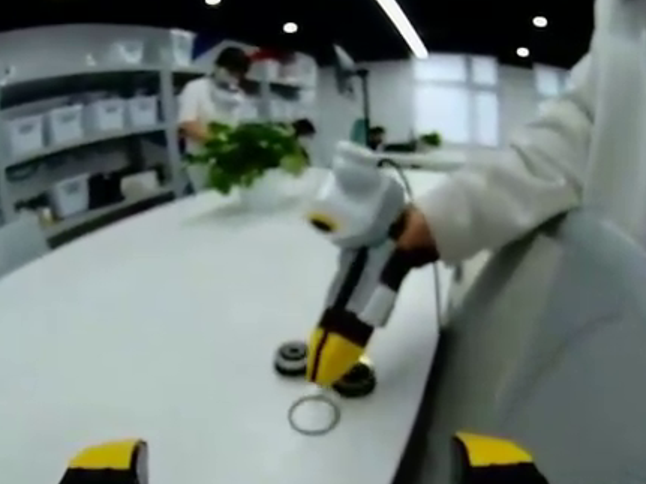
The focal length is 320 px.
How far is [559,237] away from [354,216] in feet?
0.629

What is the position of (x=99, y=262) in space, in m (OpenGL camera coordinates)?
(-0.544, -0.031, -0.645)

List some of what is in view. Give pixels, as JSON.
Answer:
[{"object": "rubber ring", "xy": [314, 415]}]

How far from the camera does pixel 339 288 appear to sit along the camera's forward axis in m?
0.289

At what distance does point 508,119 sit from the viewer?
4149 mm

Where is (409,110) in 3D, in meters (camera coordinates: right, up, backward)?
(1.435, 2.185, -4.792)

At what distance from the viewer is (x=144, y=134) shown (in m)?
2.531

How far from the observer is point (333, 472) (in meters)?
0.188

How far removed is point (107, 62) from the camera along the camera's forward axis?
1.776m

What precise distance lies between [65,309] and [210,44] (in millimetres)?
3825

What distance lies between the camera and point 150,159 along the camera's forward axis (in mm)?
2792

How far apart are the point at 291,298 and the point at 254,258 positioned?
0.185m

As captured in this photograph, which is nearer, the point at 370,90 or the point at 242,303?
the point at 242,303

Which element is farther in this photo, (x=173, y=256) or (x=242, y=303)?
(x=173, y=256)

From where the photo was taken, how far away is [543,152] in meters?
0.259

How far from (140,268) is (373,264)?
1.760 ft

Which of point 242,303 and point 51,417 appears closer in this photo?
point 51,417

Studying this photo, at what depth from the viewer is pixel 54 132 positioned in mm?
1459
